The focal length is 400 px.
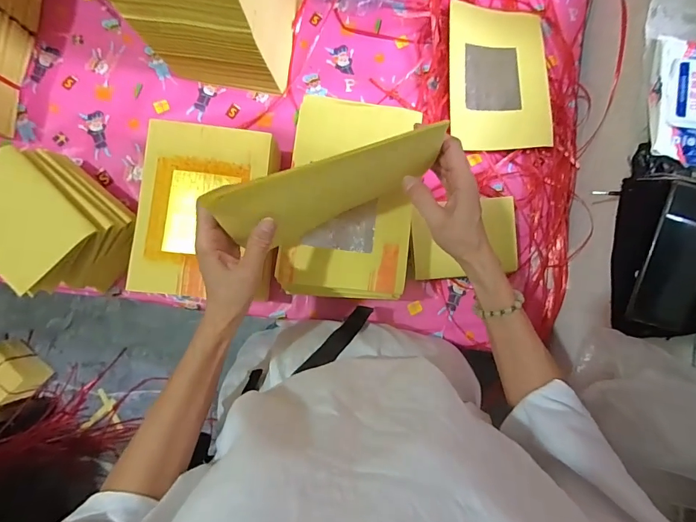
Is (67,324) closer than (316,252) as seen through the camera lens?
No

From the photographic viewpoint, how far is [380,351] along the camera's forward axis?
46.7cm

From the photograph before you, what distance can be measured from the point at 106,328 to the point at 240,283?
1.191 metres

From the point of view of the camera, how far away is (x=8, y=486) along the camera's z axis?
1.029 m

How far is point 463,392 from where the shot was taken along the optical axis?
1.517 feet

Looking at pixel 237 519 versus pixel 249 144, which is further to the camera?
pixel 249 144

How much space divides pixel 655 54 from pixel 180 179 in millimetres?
642

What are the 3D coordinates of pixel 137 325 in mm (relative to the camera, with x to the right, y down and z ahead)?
(-704, 219, 1384)

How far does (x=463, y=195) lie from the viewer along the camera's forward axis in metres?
0.382

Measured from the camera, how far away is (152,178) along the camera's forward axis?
1.772ft

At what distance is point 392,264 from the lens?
0.494m

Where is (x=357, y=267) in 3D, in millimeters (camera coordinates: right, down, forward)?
(13, 9, 492)

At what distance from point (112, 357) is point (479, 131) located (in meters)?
1.343

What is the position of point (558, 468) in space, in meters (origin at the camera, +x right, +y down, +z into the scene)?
(0.182, 0.178, 0.329)

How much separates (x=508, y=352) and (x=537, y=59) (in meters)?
0.483

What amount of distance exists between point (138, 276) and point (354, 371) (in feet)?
1.041

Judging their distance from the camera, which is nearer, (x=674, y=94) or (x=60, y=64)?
(x=674, y=94)

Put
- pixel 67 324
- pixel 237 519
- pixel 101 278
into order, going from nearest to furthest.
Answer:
pixel 237 519 → pixel 101 278 → pixel 67 324

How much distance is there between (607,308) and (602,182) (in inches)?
7.34

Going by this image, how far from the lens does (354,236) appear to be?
495 mm

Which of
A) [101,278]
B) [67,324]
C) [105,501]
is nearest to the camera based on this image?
[105,501]

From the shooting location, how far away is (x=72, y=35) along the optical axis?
63.6cm

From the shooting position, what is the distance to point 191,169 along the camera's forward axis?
1.782 feet
